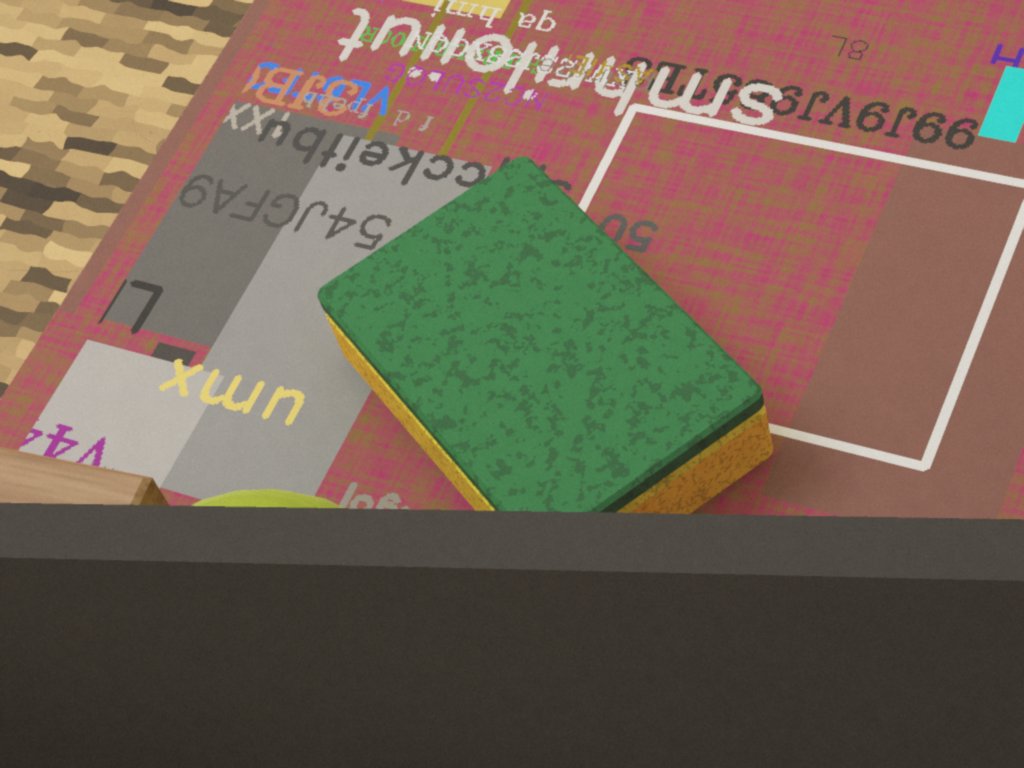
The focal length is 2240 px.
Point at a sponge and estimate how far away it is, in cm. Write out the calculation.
Position in the image: (545, 359)
Opposite edges: (436, 464), (652, 280)
Size in the image = √((652 - 436)² + (464 - 280)²) = 284 px
Actual size ≈ 6.3 cm
Depth = focal length × actual size / size in the image = 2240 × 6.3 / 284 = 49.7 cm
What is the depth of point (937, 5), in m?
0.559
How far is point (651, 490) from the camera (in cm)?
47.3
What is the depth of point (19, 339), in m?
1.780
